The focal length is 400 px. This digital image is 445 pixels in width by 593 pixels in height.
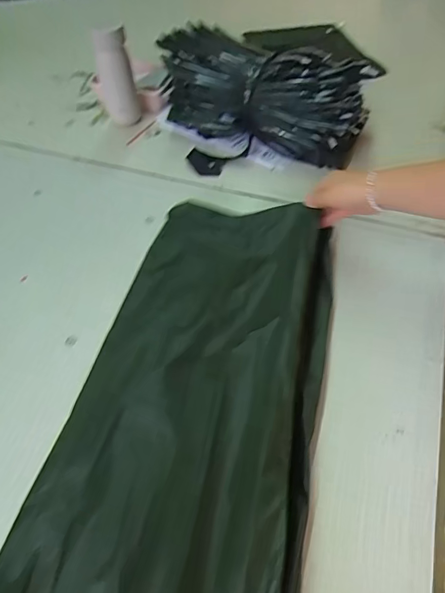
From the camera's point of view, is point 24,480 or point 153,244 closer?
point 24,480

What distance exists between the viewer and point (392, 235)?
24.62 inches

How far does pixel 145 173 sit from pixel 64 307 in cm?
29.7

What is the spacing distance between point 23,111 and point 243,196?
1.696 ft

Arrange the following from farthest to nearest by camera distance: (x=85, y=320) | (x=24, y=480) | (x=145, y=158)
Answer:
1. (x=145, y=158)
2. (x=85, y=320)
3. (x=24, y=480)

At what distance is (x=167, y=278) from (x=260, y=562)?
35.2 centimetres

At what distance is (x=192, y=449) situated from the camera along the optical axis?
1.279 feet

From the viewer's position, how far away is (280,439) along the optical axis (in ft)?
1.242

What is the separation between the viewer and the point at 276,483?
0.355 metres

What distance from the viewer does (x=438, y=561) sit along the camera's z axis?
0.375 m

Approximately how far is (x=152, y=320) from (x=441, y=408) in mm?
357

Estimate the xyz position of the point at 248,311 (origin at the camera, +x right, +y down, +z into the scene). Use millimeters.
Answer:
(31, 19, 489)

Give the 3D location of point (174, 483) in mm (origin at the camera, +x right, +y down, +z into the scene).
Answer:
(-45, 176, 374)

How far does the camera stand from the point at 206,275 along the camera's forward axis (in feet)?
1.794

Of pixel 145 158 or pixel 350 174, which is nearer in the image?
pixel 350 174

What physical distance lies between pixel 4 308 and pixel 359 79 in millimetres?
671

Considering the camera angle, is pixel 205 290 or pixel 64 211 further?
pixel 64 211

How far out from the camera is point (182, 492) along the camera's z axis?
367mm

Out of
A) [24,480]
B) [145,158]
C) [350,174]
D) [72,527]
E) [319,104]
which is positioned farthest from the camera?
[145,158]

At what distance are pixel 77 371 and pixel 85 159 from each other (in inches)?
17.68

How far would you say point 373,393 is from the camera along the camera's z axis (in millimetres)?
472

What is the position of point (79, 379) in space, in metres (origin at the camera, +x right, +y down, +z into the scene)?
(-0.175, 0.101, 0.490)

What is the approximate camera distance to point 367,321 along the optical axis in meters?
0.540
